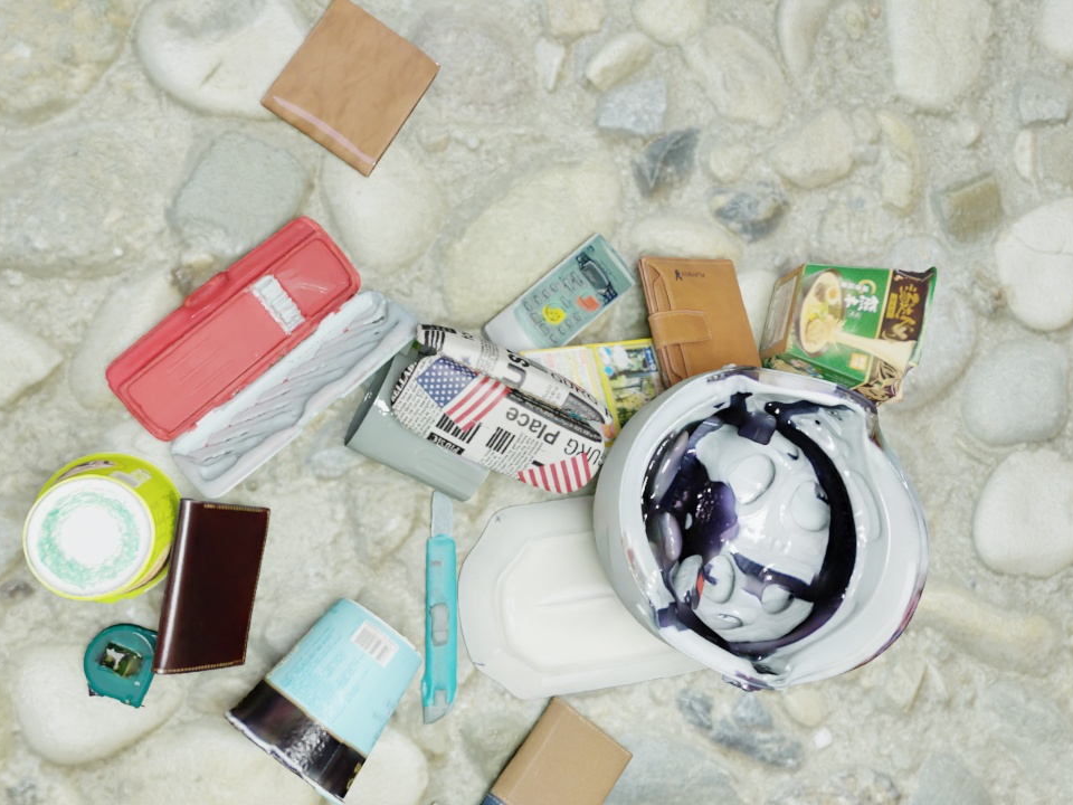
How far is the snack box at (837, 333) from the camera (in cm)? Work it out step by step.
Edges: (762, 333), (923, 333)
Physical size parallel to the image plane ~ 13.7 cm
Size in the image = 923 - 762 = 161 px
Focal length ~ 1030 px
Depth = focal length * physical size / size in the image = 1030 * 13.7 / 161 = 87.6 cm
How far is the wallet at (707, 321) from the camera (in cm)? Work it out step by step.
Edges: (643, 256), (672, 386)
Physical size parallel to the image plane ~ 11.0 cm
Size in the image = sqrt((672 - 643)**2 + (386 - 256)**2) = 133 px
Depth = focal length * physical size / size in the image = 1030 * 11.0 / 133 = 85.2 cm
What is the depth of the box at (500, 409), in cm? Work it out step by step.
Edges: (403, 369), (602, 458)
Physical size parallel to the image plane ~ 15.9 cm
Size in the image = sqrt((602 - 403)**2 + (458 - 369)**2) = 218 px
Depth = focal length * physical size / size in the image = 1030 * 15.9 / 218 = 75.1 cm
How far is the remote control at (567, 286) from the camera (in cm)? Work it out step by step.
Edges: (508, 348), (620, 255)
Physical size parallel to the image plane ~ 12.1 cm
Size in the image = sqrt((620 - 508)**2 + (348 - 255)**2) = 146 px
Depth = focal length * physical size / size in the image = 1030 * 12.1 / 146 = 85.4 cm
